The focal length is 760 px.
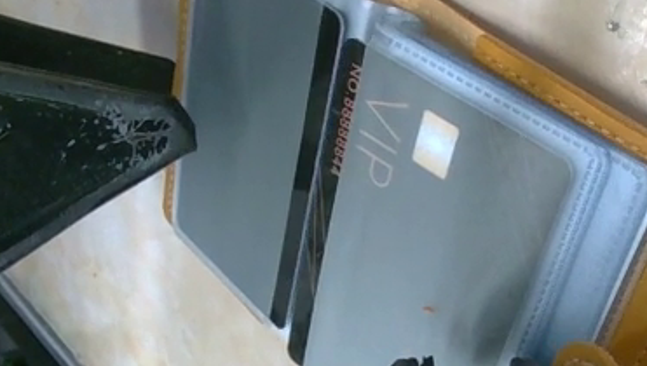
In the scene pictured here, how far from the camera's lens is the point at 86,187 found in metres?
0.186

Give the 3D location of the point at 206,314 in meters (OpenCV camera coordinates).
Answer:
(-0.038, 0.045, 0.264)

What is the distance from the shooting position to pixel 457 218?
0.141 m

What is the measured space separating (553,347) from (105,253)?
230 mm

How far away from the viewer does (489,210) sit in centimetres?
13.6

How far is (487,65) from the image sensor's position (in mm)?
140

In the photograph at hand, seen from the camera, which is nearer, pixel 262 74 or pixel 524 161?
pixel 524 161

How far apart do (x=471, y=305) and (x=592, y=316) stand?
0.026 metres

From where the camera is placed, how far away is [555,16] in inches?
5.12

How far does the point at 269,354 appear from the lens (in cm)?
23.5

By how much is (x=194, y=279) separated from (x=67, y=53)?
8.3 centimetres

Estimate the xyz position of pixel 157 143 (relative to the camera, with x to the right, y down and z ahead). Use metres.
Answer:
(-0.037, -0.008, 0.186)

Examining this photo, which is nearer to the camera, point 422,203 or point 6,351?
point 422,203

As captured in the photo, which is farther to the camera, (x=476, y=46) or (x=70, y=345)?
(x=70, y=345)

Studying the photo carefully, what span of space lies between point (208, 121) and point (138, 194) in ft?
0.278

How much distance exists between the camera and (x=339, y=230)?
0.559 feet

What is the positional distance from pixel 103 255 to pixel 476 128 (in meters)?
0.226

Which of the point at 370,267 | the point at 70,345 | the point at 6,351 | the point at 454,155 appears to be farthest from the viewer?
the point at 6,351

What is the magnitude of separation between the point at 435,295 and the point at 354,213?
0.027 meters

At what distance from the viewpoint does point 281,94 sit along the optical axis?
0.181m

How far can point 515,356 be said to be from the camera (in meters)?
0.136

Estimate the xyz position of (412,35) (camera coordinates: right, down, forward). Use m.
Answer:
(0.017, -0.028, 0.147)

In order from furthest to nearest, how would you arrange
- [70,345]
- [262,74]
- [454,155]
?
[70,345] → [262,74] → [454,155]
